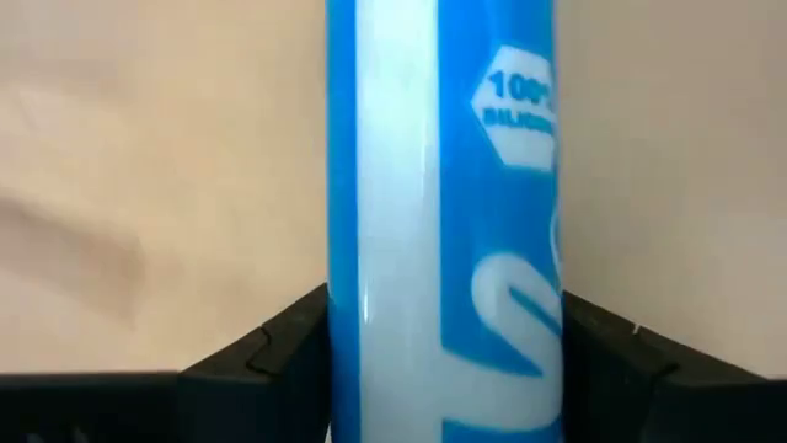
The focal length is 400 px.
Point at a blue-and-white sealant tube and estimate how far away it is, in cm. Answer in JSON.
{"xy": [446, 303], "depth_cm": 6.9}
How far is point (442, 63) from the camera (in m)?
0.070
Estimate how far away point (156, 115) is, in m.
0.126
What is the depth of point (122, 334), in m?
0.129
